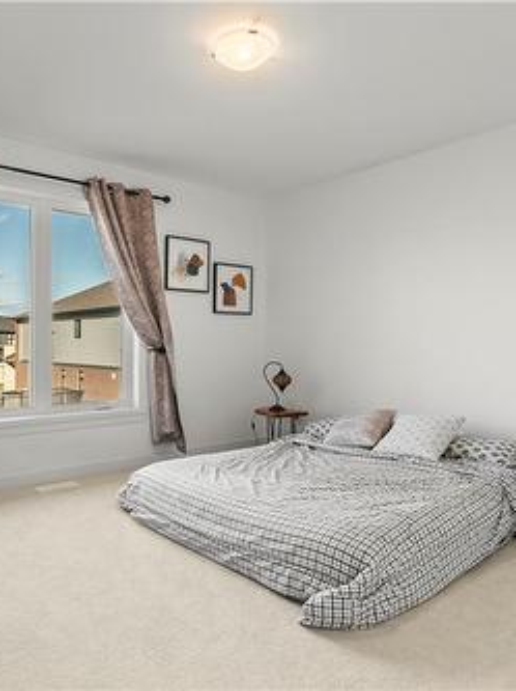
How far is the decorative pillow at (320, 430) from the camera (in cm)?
425.2
